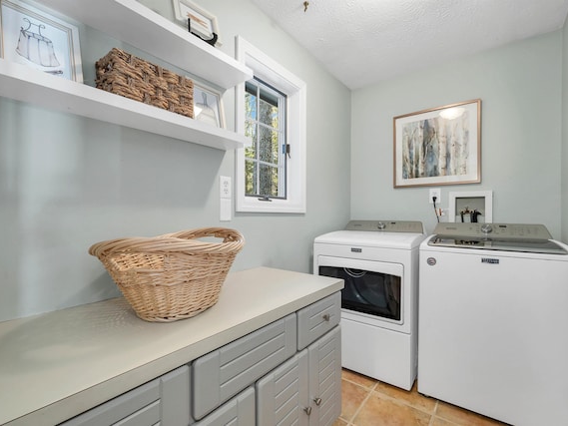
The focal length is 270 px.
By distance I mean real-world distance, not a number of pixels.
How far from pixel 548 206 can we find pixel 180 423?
250cm

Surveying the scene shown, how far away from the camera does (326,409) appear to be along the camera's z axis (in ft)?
4.08

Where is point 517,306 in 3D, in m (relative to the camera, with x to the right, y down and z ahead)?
(1.22, 0.49, 1.43)

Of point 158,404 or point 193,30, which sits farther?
point 193,30

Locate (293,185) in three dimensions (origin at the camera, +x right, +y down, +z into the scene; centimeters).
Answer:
(8, -22, 210)

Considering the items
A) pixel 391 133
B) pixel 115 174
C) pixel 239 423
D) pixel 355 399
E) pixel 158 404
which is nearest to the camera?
pixel 158 404

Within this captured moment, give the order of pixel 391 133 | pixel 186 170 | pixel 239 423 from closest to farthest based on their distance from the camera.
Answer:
1. pixel 239 423
2. pixel 186 170
3. pixel 391 133

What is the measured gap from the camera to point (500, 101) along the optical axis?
6.76 feet

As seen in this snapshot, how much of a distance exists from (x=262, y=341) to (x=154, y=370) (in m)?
0.37

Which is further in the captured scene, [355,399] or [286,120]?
[286,120]

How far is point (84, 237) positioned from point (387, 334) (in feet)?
5.78

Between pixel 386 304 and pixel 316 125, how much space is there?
147cm

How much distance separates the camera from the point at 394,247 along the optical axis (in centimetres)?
173

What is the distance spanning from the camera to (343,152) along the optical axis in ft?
8.65

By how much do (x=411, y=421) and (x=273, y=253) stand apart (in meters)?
1.21

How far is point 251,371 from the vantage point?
85 cm

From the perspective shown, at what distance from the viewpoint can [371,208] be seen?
2.64 metres

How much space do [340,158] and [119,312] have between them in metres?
2.18

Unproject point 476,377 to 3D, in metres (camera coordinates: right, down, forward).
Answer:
(1.09, 0.93, 1.54)

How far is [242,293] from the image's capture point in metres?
1.11

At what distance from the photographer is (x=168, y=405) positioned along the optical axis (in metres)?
0.64

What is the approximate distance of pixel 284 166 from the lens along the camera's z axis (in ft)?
7.03

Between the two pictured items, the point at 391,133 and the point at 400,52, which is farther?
the point at 391,133
